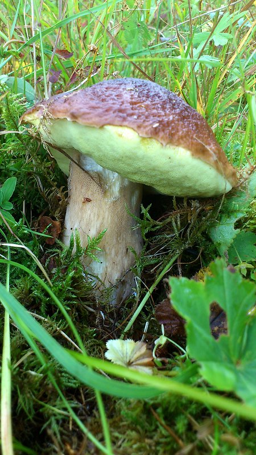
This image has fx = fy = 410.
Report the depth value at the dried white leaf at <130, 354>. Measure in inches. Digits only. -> 8.2
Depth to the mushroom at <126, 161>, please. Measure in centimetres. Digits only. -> 22.6
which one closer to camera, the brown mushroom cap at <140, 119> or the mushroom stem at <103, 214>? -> brown mushroom cap
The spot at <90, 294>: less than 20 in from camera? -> Yes.
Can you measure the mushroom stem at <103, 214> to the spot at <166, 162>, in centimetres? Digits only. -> 7.9
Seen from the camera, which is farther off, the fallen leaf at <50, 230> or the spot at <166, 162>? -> fallen leaf at <50, 230>
